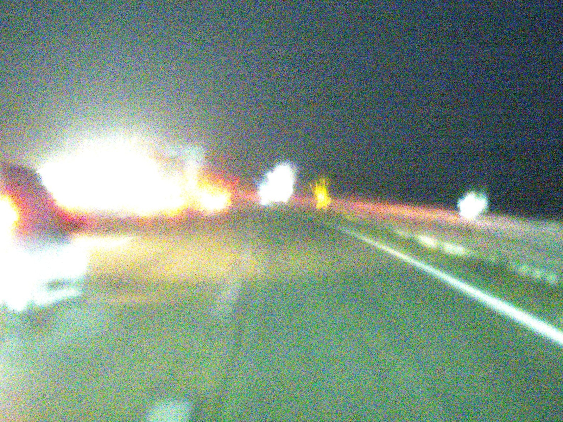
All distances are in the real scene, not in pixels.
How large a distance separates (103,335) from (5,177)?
2.00 m

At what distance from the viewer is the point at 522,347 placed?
1180 cm

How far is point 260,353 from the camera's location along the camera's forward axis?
11.0 meters

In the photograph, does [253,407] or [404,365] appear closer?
[253,407]

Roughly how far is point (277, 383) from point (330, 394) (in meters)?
0.67

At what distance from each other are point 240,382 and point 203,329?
3247 millimetres

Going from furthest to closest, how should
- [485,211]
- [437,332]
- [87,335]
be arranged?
1. [485,211]
2. [437,332]
3. [87,335]

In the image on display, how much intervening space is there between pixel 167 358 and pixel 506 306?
6678 millimetres

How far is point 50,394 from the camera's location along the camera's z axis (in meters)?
8.92

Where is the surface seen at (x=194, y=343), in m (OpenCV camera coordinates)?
(-0.84, 1.28, 11.70)

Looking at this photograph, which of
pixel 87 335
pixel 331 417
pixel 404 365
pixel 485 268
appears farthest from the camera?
pixel 485 268

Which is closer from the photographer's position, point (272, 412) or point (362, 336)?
point (272, 412)

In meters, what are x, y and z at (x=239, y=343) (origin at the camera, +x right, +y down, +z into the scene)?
(-0.41, 1.28, 11.79)

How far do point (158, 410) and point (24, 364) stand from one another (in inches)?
90.3

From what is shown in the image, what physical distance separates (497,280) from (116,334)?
9291 mm

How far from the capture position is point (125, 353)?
11004 millimetres

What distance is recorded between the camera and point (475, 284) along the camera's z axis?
1919 cm

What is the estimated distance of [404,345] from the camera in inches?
458

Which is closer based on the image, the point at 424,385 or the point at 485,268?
the point at 424,385

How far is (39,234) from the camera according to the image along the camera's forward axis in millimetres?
12064

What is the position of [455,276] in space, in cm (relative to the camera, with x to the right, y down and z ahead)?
(306, 115, 2121)

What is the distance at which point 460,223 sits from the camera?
80.4ft

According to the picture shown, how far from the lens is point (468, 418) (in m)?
8.08
